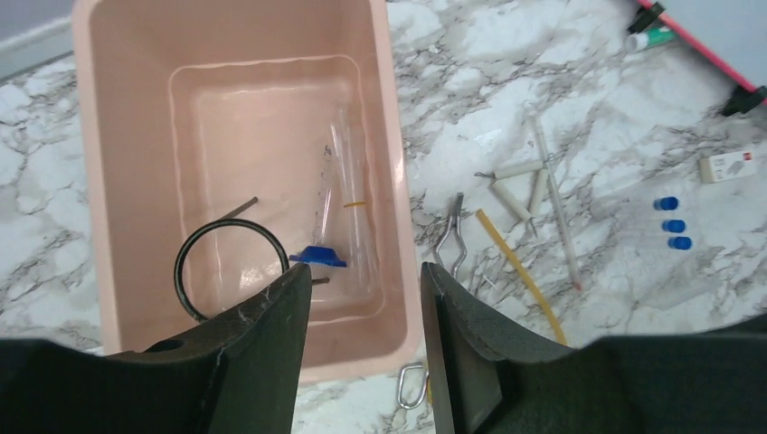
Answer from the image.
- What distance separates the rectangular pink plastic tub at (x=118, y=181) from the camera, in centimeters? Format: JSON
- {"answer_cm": 27.3}
